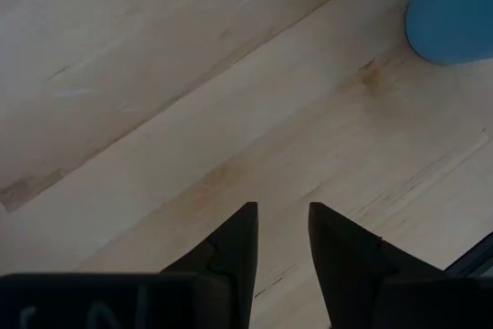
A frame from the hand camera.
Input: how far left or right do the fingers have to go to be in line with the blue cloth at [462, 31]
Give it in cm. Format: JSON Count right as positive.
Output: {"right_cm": 10}
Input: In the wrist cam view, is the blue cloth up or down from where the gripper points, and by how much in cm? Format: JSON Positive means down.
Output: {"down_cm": -7}
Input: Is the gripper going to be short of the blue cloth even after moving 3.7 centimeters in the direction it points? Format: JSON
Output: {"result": true}
